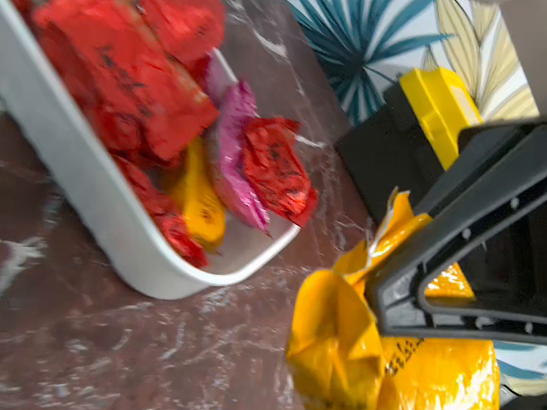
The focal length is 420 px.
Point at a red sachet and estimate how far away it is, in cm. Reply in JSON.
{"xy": [274, 171], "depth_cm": 33.8}
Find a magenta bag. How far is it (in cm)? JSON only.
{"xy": [237, 109], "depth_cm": 31.9}
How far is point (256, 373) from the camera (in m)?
0.340
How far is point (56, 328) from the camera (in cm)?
24.0
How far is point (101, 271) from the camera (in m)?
0.274
